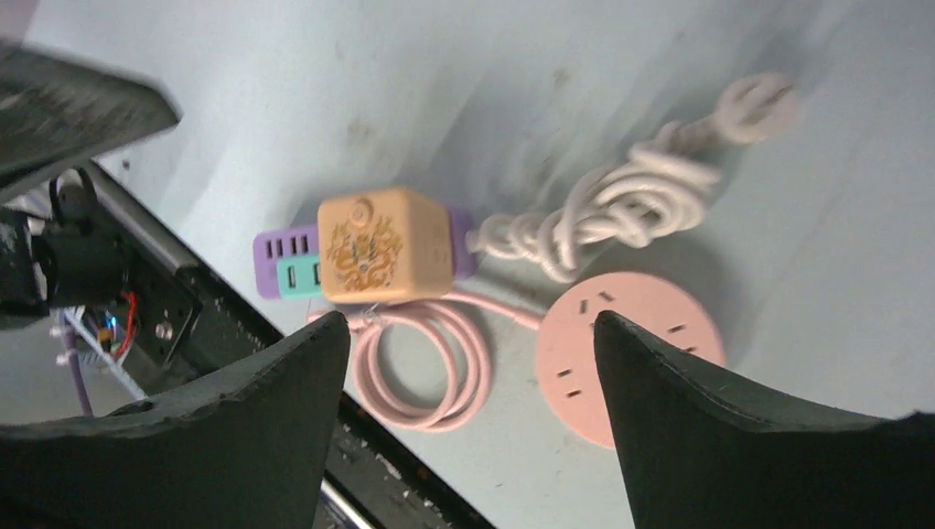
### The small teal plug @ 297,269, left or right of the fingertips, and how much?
left: 10.1cm

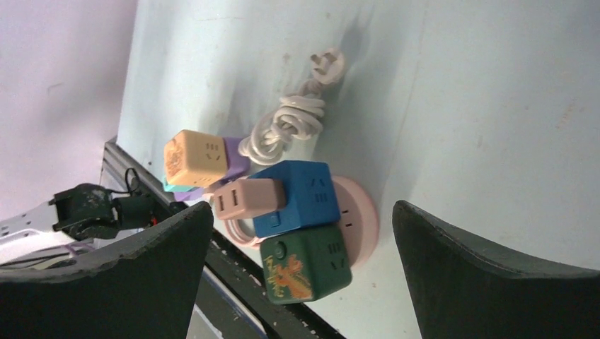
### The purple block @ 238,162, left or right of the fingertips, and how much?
left: 8.4cm

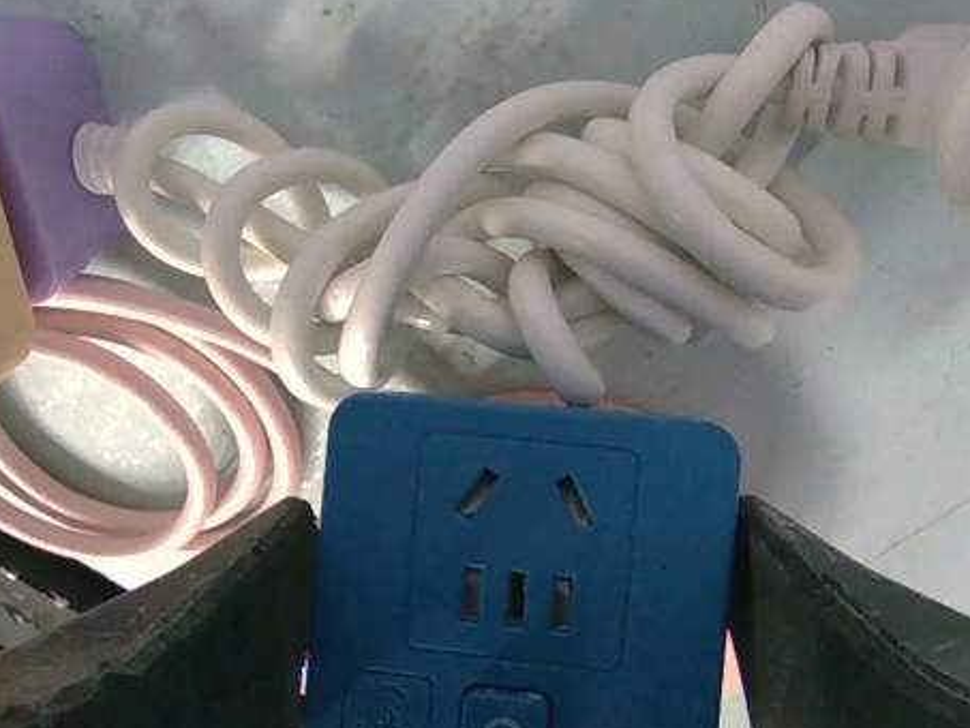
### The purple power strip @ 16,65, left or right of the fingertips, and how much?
left: 9.2cm

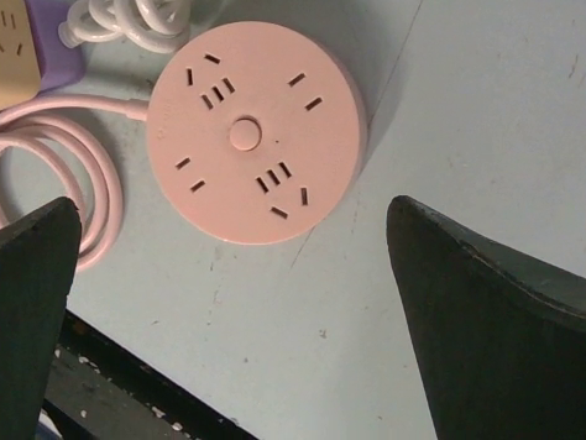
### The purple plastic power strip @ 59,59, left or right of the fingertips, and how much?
left: 9.0cm

